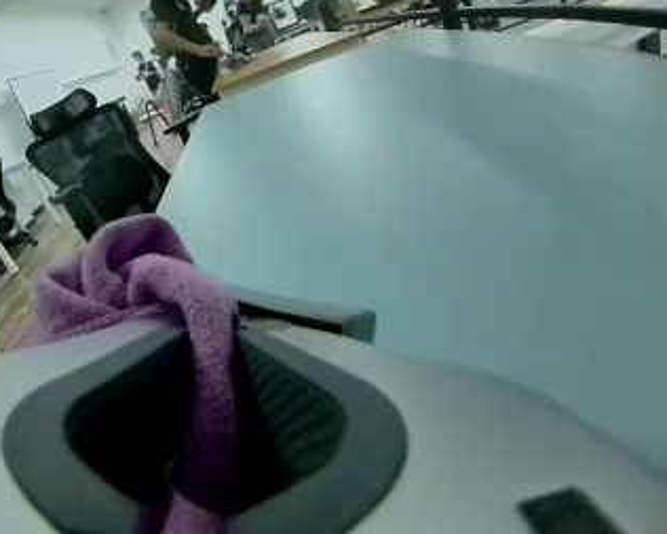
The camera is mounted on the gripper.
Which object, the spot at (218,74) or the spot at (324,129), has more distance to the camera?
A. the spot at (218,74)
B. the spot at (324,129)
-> A. the spot at (218,74)
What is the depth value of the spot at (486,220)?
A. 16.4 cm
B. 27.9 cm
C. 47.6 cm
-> B. 27.9 cm
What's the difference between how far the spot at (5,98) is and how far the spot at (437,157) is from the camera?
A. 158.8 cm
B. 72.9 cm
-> A. 158.8 cm
